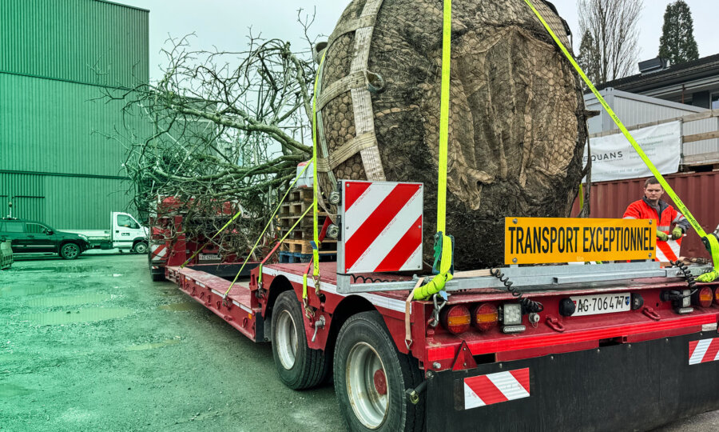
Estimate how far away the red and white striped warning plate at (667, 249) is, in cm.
392.9
